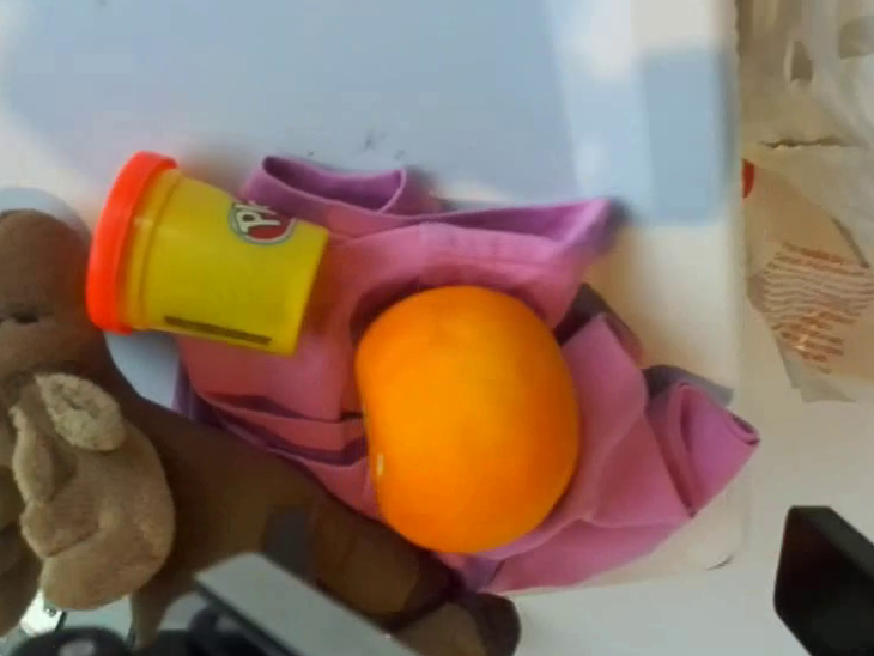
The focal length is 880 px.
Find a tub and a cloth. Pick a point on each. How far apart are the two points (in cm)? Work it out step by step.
Tub: pixel (220, 262), depth: about 23.0 cm
Cloth: pixel (453, 249), depth: about 24.6 cm
Offset in the image plane: about 6.2 cm
Depth offset = 24.6 - 23.0 = 1.6 cm
Straight-line distance = sqrt(offset in the image plane^2 + depth offset^2) = sqrt(6.2^2 + 1.6^2) = 6.4 cm
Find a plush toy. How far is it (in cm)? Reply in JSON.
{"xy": [242, 492], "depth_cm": 26.3}
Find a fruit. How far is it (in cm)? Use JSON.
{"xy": [466, 421], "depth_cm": 22.3}
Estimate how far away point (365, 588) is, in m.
0.29
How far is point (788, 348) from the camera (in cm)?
44.4
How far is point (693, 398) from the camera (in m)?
0.28
